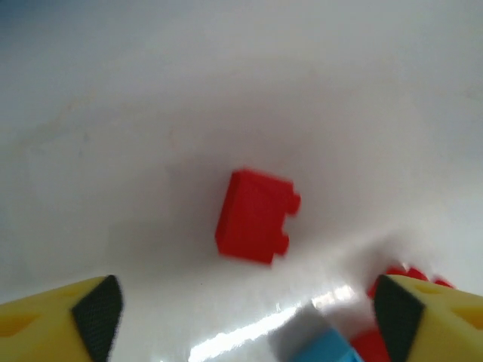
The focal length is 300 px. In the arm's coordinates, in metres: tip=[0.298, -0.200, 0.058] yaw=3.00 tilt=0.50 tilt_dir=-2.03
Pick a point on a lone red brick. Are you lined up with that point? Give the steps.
Lone red brick: pixel (256, 216)
Spot straight below the gripper: (231, 259)
Offset right in the picture: about 0.006 m
Offset up in the picture: about 0.022 m
Picture right, in the arm's axes = (cos(yaw), sin(yaw)) = (cos(3.00), sin(3.00)) = (-0.990, 0.141)
Picture up, in the arm's axes = (-sin(yaw), cos(yaw)) = (-0.141, -0.990)
Move = offset right * picture right + offset up * picture up = 0.006 * (-0.990, 0.141) + 0.022 * (-0.141, -0.990) = (-0.009, -0.021) m
New position = tip + move = (0.298, -0.200) + (-0.009, -0.021) = (0.289, -0.221) m
Distance to move = sqrt((-0.009)^2 + (-0.021)^2) = 0.023 m
Lined up (within 0.02 m)? 0.023 >= 0.02, so no
